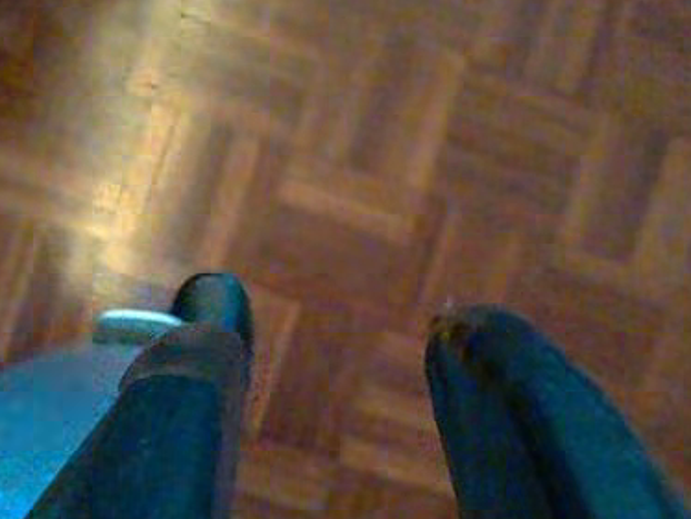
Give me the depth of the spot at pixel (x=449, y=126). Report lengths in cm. 67.8 centimetres
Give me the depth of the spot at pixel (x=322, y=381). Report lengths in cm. 67.5 centimetres
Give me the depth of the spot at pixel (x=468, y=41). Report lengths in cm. 67.5 centimetres
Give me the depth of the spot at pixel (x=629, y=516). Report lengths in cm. 5.8 centimetres
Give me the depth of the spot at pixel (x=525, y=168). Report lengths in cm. 68.9 centimetres
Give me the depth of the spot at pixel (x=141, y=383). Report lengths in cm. 7.3 centimetres
